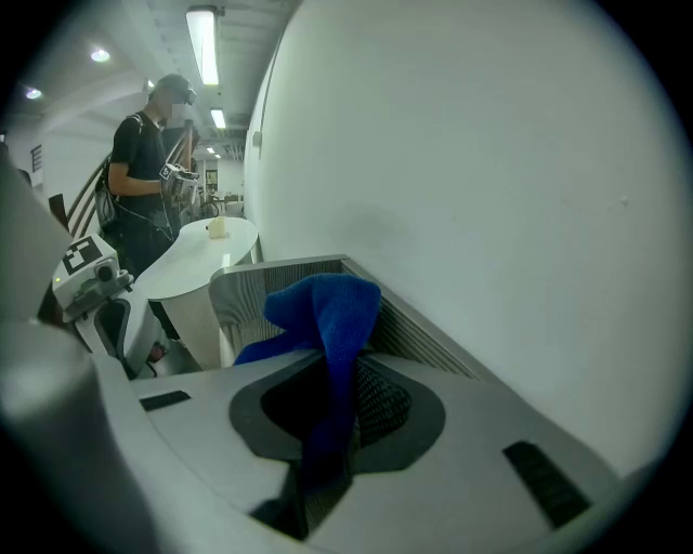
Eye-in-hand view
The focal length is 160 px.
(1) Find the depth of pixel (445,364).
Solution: Approximately 8.5 centimeters.
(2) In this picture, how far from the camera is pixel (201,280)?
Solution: Approximately 51.2 centimeters.
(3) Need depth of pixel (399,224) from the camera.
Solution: Approximately 12.3 centimeters.
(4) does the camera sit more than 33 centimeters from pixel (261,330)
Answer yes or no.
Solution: No.
